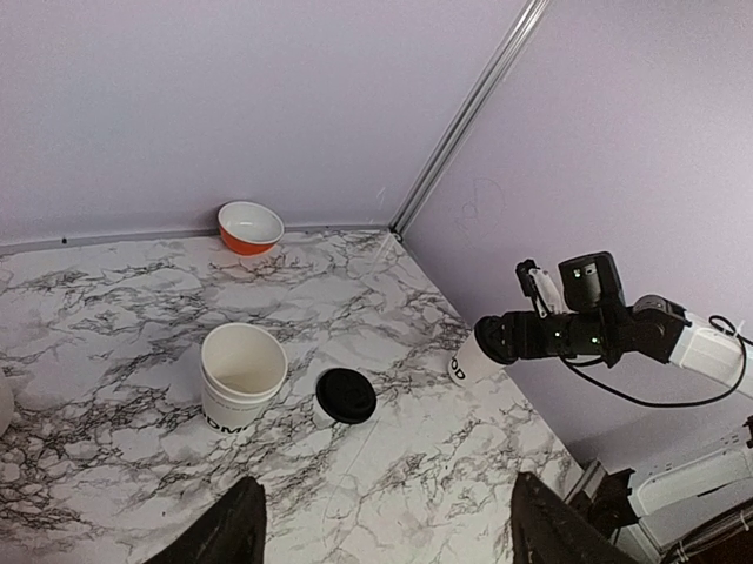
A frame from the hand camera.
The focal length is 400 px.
(1) For the cup, the stationary target, which direction must the marble be moved horizontally in the image?
Solution: right
(2) Picture the gripper moving 15 cm forward the way it points: would its fingertips end up short of the cup? Yes or no?
Solution: yes
(3) With respect to the cup, does the marble appear down or up in the frame?
Solution: down
